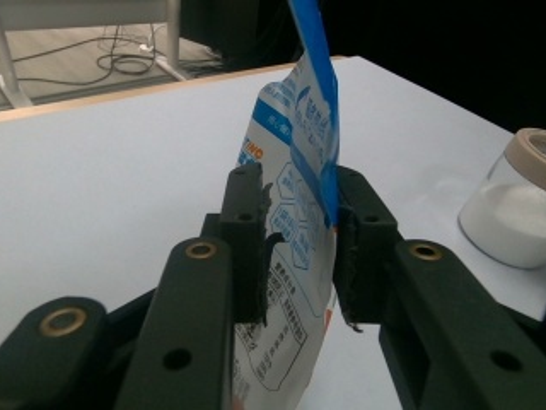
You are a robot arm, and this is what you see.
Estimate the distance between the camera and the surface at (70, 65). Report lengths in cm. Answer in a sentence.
Relative to the camera, the surface at (70, 65) sits at a depth of 177.5 cm.
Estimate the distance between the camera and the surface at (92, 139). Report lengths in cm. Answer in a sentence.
Relative to the camera, the surface at (92, 139) sits at a depth of 33.0 cm.
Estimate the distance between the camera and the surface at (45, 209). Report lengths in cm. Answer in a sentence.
Relative to the camera, the surface at (45, 209) sits at a depth of 25.7 cm.
